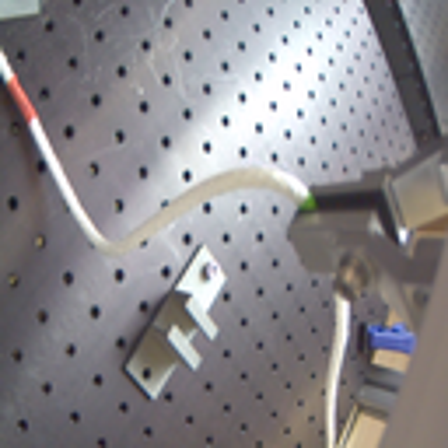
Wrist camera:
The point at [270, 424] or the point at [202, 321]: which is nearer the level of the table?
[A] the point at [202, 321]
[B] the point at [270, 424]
[B] the point at [270, 424]
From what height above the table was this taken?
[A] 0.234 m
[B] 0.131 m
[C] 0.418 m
[A] 0.234 m
